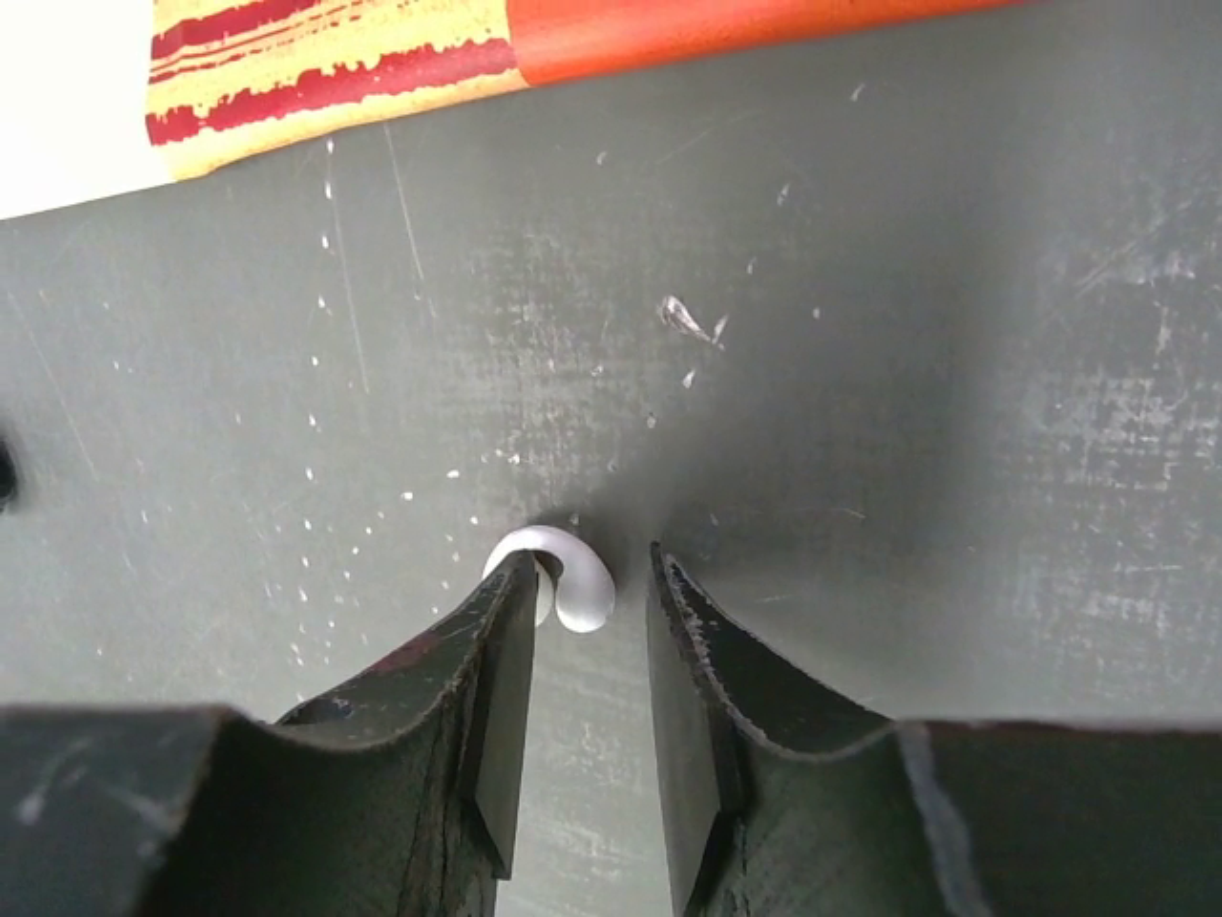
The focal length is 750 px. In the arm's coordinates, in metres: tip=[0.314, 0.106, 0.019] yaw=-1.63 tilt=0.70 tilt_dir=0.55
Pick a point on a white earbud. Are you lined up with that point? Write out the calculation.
White earbud: at (583, 593)
Going straight down, the gripper lands at: (604, 555)
Gap right in the picture ~ -0.003 m
Gap up in the picture ~ -0.008 m
Picture right, in the arm's axes = (cos(yaw), sin(yaw)) = (cos(-1.63), sin(-1.63)) = (-0.059, -0.998)
Picture up, in the arm's axes = (-sin(yaw), cos(yaw)) = (0.998, -0.059)
Move = gap right * picture right + gap up * picture up = -0.003 * (-0.059, -0.998) + (-0.008) * (0.998, -0.059) = (-0.008, 0.003) m
New position = tip + move = (0.314, 0.106) + (-0.008, 0.003) = (0.306, 0.109) m
Distance to move = sqrt((-0.008)**2 + 0.003**2) = 0.009 m
Lined up (within 0.02 m)? 0.009 < 0.02, so yes
